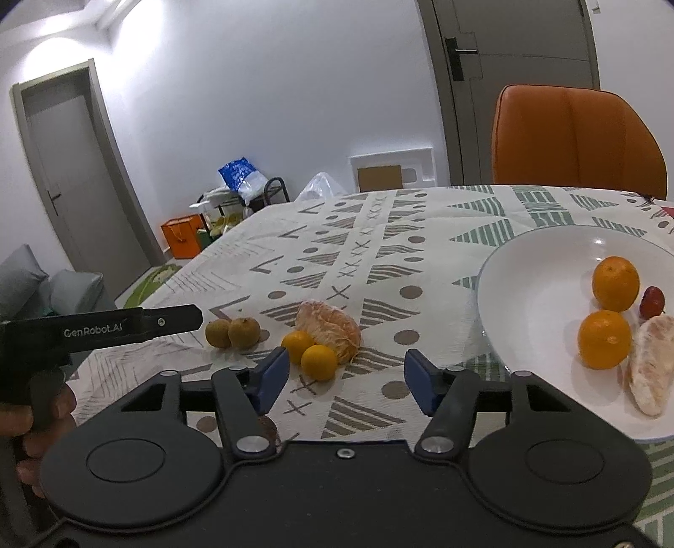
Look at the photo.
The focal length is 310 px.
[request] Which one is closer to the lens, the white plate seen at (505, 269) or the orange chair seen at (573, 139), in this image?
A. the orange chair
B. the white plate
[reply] B.
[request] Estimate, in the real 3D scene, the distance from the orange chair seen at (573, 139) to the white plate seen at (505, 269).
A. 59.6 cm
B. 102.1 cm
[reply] A.
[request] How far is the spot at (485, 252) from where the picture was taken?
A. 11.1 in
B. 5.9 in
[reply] A.
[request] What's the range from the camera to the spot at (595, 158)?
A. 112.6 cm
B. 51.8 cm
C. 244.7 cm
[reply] B.
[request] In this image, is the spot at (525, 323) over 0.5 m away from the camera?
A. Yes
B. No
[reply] B.
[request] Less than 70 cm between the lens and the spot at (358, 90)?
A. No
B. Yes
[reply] A.
